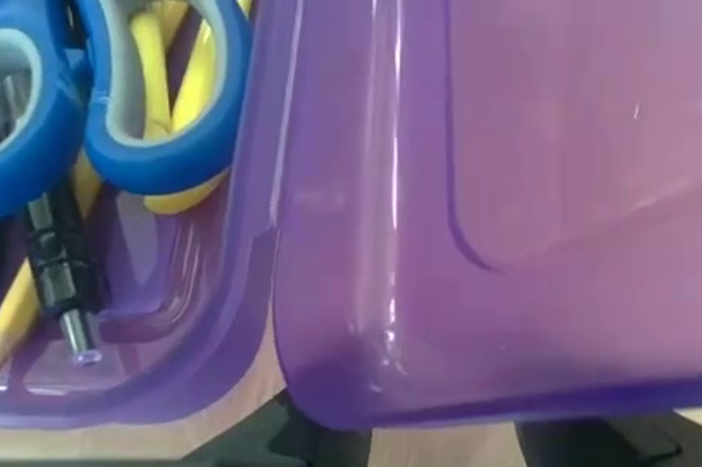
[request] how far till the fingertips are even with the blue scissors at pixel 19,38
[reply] Roughly 1.7 in.
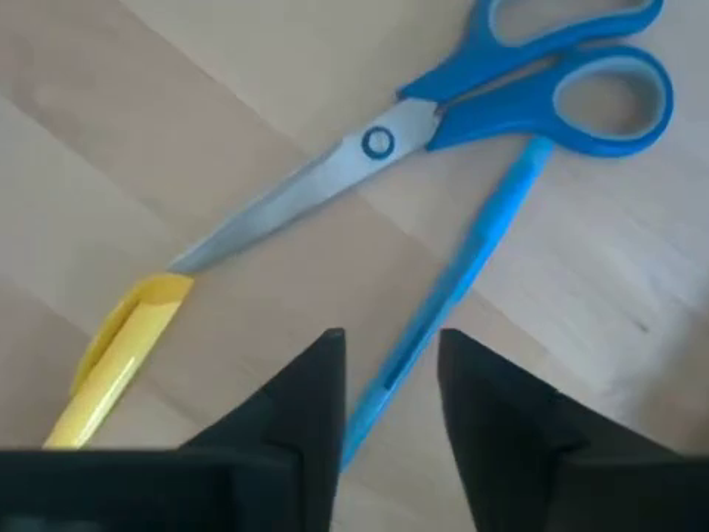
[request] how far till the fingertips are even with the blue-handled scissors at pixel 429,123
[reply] Roughly 3.2 in.
